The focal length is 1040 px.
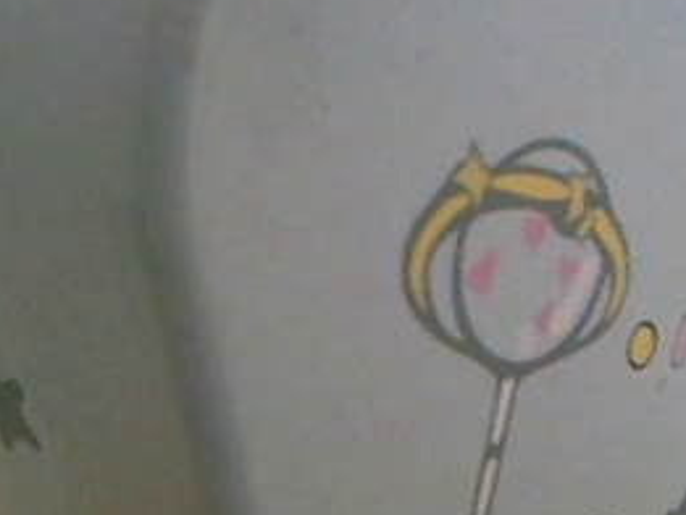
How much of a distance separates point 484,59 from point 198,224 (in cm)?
1.7

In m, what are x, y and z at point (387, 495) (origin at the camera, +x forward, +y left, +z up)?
(0.054, -0.002, -0.013)

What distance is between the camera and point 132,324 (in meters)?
0.047

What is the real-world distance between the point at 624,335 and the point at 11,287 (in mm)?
38

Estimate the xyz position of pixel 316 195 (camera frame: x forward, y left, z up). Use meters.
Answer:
(0.047, 0.001, 0.003)

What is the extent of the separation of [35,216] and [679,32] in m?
0.039

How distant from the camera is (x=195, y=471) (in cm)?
4.8

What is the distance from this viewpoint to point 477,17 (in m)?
0.051

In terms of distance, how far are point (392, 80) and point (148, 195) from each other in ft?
0.042

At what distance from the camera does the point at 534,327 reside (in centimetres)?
5.9

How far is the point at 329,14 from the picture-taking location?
4.6 centimetres

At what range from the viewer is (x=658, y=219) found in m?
0.067

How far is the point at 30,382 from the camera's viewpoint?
5.5 centimetres

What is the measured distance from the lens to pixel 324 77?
4.6 cm

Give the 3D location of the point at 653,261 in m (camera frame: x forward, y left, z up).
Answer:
(0.068, -0.020, 0.000)

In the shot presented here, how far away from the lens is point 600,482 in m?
0.070
